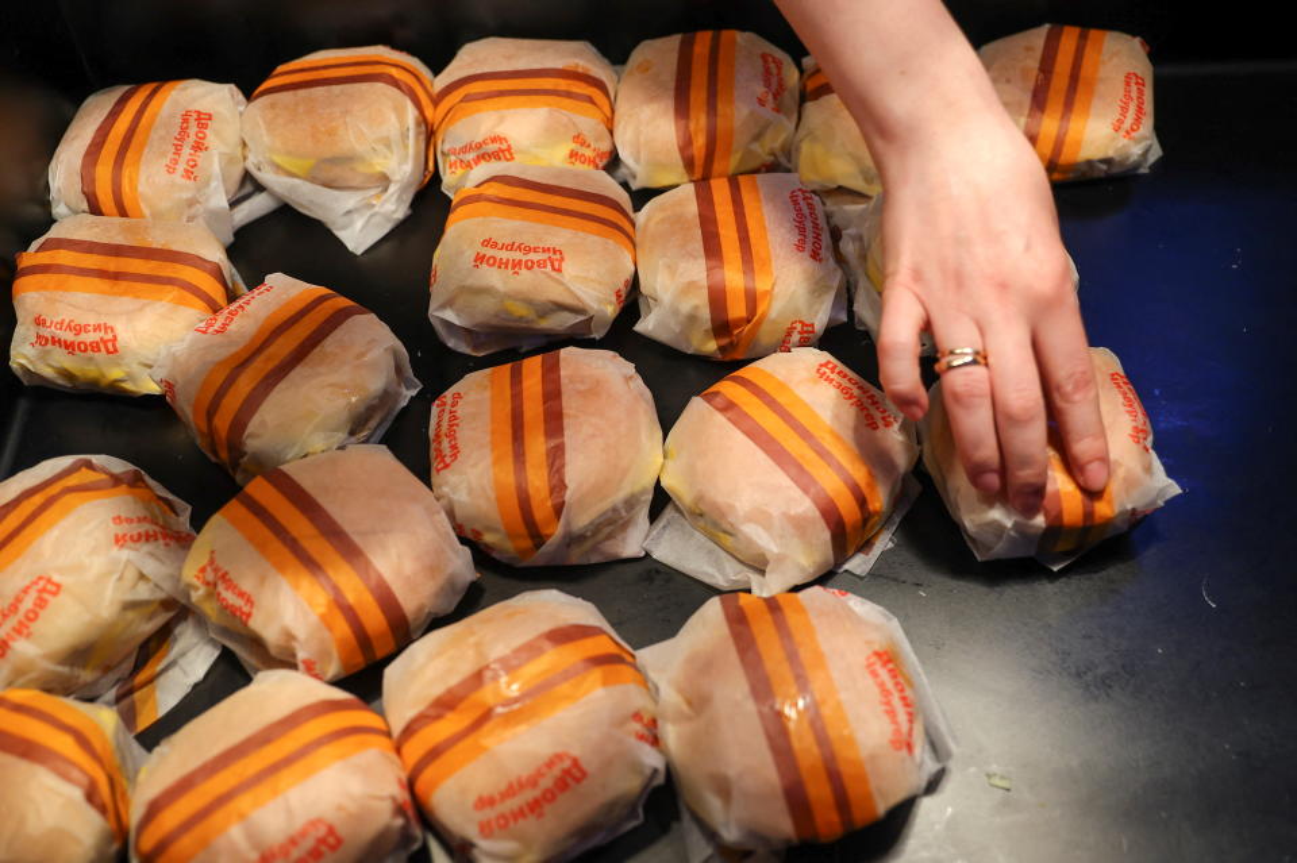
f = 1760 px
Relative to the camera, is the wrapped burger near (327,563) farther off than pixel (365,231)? no
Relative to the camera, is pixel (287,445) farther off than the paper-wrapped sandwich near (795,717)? yes
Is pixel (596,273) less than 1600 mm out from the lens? yes
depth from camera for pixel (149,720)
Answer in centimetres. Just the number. 71.5
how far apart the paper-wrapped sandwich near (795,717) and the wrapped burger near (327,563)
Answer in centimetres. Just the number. 19.5
